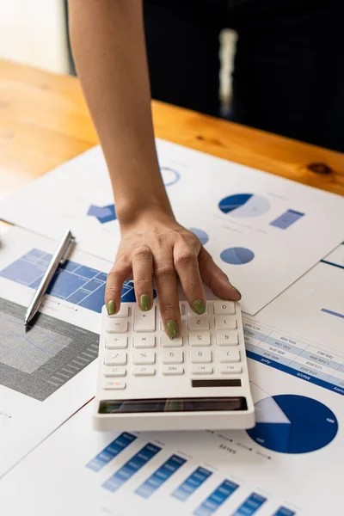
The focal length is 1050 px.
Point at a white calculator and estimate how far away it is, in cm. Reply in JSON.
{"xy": [173, 371], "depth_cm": 85.4}
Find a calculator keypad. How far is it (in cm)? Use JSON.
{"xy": [171, 354], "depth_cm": 87.2}
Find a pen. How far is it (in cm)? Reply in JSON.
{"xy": [49, 274], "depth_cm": 100.1}
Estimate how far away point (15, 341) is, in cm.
92.3
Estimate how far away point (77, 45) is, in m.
1.12
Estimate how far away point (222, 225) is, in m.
1.10
